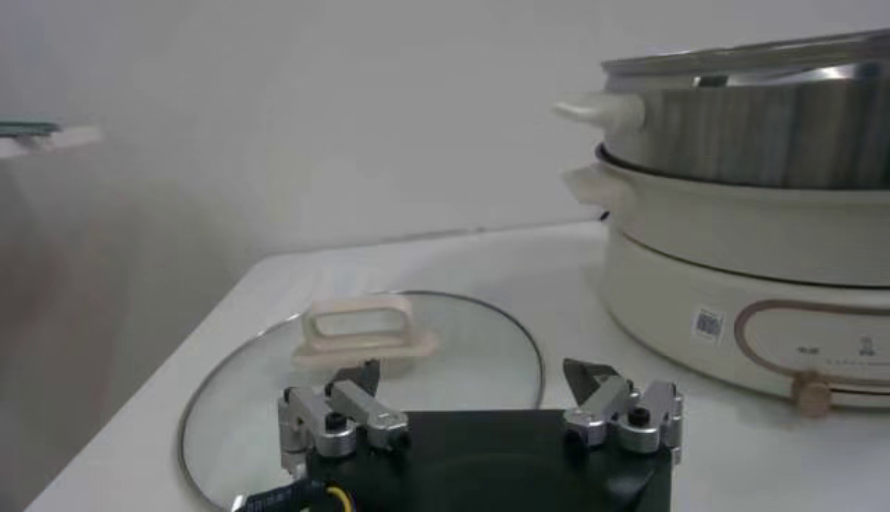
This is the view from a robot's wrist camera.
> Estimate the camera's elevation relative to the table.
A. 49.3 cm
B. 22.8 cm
B
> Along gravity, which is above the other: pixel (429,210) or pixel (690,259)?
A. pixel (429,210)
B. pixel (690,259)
B
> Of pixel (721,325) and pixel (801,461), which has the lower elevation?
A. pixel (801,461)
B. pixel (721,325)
A
